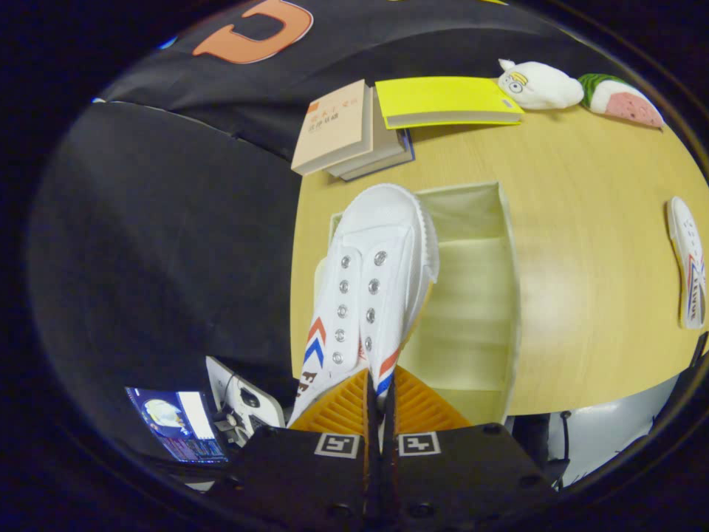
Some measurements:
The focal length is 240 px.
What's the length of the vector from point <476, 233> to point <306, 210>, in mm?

Close to 415 mm.

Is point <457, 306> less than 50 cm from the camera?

Yes.

